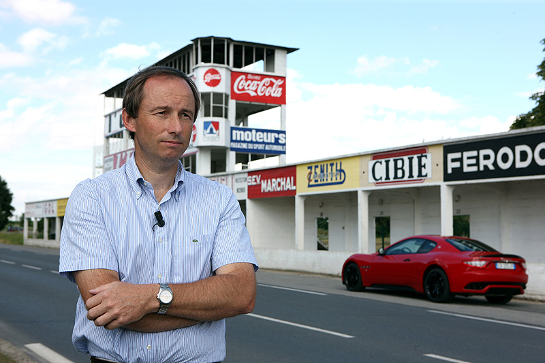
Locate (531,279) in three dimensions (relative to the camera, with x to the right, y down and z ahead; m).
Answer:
(6.59, 2.50, 14.45)

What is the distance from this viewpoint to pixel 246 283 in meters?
2.14

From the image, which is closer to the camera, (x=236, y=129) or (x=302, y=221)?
(x=302, y=221)

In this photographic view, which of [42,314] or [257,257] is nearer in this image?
[42,314]

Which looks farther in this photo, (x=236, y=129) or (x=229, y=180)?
(x=236, y=129)

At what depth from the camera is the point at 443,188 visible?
60.0ft

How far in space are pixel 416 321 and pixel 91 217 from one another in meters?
8.74

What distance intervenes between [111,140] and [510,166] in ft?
139

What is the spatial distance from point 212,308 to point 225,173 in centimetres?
2977

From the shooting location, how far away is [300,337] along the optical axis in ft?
27.1

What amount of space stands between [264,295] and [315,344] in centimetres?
569

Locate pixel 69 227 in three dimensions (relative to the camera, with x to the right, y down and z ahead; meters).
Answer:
(-0.74, 0.17, 2.06)

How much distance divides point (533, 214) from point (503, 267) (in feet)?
24.3

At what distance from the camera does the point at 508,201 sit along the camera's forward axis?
19.5 m

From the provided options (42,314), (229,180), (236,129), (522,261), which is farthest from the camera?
(236,129)

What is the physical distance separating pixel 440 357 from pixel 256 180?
22059mm

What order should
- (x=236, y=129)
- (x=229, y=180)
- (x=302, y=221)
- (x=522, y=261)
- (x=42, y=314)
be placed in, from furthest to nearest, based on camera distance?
(x=236, y=129) > (x=229, y=180) > (x=302, y=221) > (x=522, y=261) > (x=42, y=314)

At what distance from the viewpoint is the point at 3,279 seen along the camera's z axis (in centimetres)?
1723

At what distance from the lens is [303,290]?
584 inches

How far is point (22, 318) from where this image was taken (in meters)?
10.1

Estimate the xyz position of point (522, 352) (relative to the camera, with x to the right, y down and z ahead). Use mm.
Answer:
(3253, 2228, 7391)

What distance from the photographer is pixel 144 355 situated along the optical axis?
1998mm

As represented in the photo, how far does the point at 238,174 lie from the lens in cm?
3039
